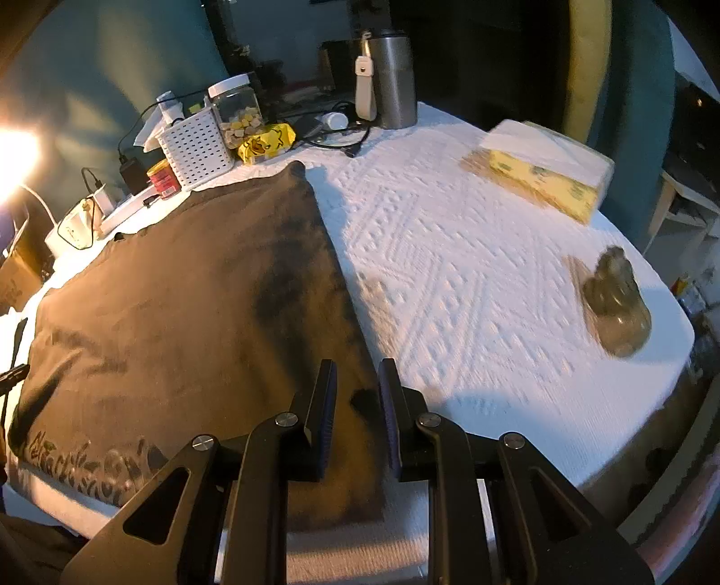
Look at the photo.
- Given pixel [366, 71] and pixel [377, 256], return the one farther from the camera.
A) pixel [366, 71]
B) pixel [377, 256]
- A
- What depth would a depth sensor at the camera report for pixel [498, 335]?
A) 63cm
B) 130cm
C) 14cm
D) 30cm
- C
- please estimate depth for pixel [249, 383]
A) 8cm
B) 14cm
- B
- How much further from the lens than pixel [578, 353] is pixel [196, 304]?
A) 6cm
B) 4cm
- A
